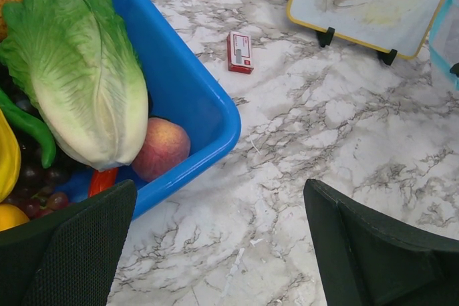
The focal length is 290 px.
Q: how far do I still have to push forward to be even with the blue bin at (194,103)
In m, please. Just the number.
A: 0.158
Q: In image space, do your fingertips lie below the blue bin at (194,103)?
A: yes
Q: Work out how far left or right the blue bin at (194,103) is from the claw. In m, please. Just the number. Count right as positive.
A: -0.034
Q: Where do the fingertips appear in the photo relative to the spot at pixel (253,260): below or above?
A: above
